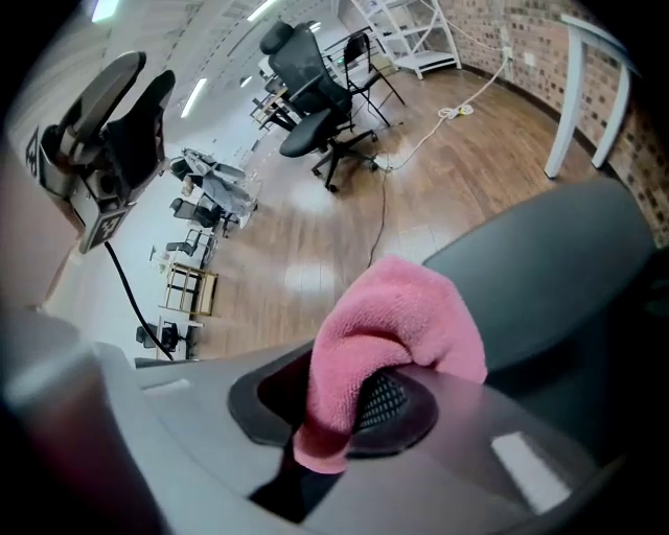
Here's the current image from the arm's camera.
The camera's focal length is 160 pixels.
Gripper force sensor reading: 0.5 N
the pink cloth @ [392, 325] further from lens than the point at [328, 242]
no
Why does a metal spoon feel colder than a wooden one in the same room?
Metal conducts heat away from your hand faster than wood does.
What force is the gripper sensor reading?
0.5 N
please estimate depth for the point at [261, 342]
Report lengths in millimetres.
about 1118 mm
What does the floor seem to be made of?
Wood or wood-look planks
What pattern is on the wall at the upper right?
It has a mosaic of small tiles in mixed brown and beige shades.
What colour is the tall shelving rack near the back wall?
White
Depth of the point at [438, 208] from the viewer? Report lengths in millimetres.
about 684 mm
Tell me how far it is between the pink cloth @ [392, 325] and the point at [438, 208]. Report lengths in millimetres.
about 835 mm
